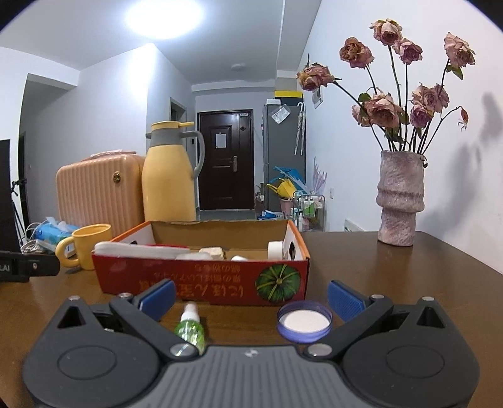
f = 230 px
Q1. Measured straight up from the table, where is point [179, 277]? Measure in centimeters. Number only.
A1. 4.4

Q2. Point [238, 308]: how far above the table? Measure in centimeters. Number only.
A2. 0.0

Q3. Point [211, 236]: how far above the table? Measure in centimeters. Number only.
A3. 3.7

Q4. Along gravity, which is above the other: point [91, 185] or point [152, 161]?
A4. point [152, 161]

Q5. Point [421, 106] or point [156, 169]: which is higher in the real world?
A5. point [421, 106]

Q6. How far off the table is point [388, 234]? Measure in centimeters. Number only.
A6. 2.9

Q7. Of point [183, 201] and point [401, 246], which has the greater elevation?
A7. point [183, 201]

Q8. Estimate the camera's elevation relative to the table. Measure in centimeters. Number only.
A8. 18.0

